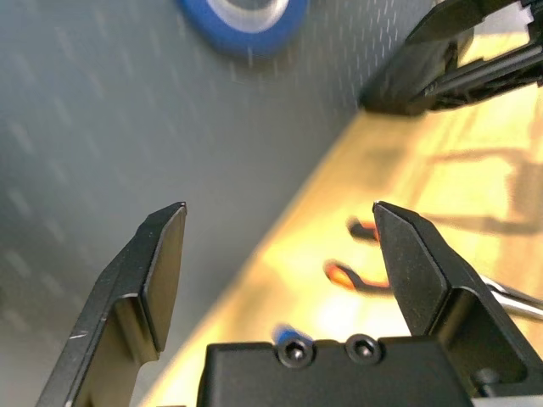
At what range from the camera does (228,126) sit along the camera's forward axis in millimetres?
306

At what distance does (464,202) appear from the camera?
31.4 centimetres

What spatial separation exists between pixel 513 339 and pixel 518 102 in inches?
16.09

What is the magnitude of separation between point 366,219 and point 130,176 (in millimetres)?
222

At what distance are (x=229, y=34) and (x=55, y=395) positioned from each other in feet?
0.937

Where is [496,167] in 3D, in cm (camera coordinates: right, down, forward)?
(22.2, -3.7, 32.8)

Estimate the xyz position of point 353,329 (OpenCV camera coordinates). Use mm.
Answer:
(65, 98, 263)

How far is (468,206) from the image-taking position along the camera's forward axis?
0.309 metres

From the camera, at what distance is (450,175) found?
339 mm

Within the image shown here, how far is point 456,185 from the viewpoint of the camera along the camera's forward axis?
32.8 cm

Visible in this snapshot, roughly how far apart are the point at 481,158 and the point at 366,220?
5.38 inches

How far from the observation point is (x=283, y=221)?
1.229 feet

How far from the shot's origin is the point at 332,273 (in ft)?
0.993

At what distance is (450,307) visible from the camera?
85mm

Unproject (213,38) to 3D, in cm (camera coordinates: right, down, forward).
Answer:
(-4.8, -13.8, 27.6)

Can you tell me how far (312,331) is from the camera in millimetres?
273
